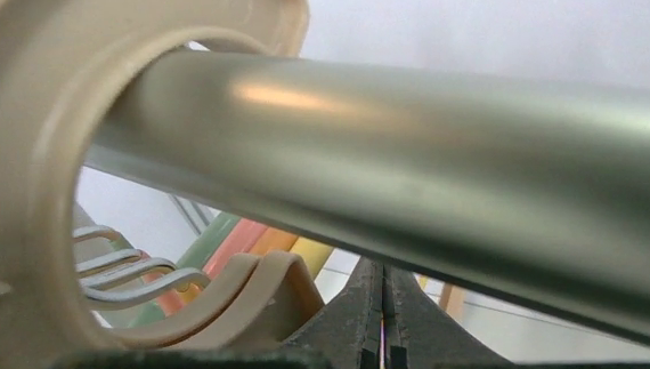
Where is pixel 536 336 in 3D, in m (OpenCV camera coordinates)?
(0.265, 0.190, 0.579)

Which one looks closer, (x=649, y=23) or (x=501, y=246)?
(x=501, y=246)

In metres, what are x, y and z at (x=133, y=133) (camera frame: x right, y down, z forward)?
(-0.034, -0.009, 0.095)

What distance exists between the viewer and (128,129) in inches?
3.76

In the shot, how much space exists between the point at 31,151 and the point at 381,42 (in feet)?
1.31

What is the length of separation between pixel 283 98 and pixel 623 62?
0.36m

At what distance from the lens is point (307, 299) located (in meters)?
0.13

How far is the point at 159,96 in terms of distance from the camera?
92 mm

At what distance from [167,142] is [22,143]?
0.02m

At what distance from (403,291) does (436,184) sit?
0.146 ft

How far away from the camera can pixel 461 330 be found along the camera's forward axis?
8.2cm

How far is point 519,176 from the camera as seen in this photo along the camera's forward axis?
0.06 meters

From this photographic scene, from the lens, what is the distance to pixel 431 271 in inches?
2.83

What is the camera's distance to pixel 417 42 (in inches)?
16.90

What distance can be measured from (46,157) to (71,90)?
1.2 cm

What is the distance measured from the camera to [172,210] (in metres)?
0.81

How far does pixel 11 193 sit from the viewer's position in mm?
81

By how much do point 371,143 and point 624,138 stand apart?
3.3 cm

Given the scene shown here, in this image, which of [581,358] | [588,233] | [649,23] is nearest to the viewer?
[588,233]

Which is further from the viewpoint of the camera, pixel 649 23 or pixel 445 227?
pixel 649 23

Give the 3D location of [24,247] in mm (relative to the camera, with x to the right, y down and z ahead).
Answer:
(-47, 10, 83)

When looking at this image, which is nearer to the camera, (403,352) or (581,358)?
(403,352)

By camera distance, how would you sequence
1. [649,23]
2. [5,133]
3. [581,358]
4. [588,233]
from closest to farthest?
[588,233] < [5,133] < [649,23] < [581,358]
